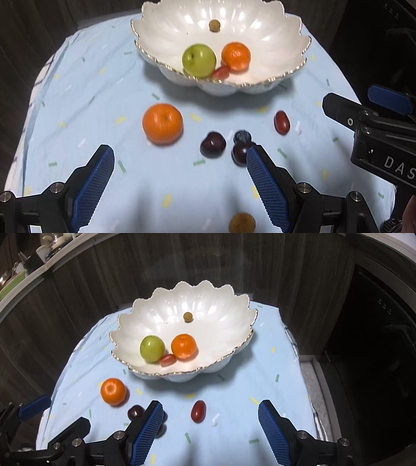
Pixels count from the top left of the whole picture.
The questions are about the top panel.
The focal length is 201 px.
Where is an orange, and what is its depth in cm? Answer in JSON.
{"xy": [162, 123], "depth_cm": 21.8}
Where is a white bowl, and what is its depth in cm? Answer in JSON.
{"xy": [274, 29], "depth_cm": 33.4}
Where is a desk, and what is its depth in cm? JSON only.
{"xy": [77, 101], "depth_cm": 28.3}
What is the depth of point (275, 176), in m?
0.08
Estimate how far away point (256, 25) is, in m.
0.36
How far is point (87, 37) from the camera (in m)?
0.40
